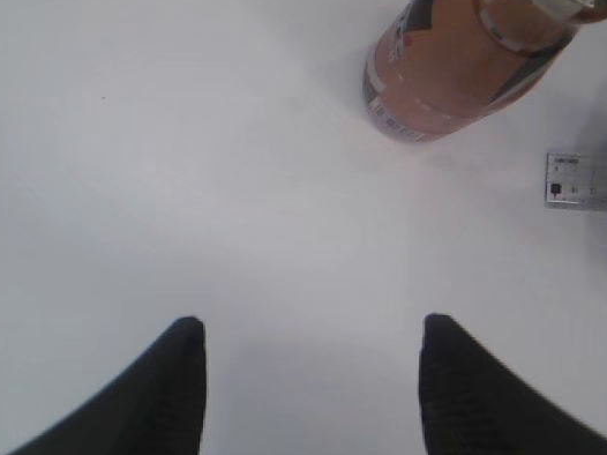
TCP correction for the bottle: 5.3 cm right and 6.0 cm up
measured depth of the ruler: 29.5 cm
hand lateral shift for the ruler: 14.2 cm right
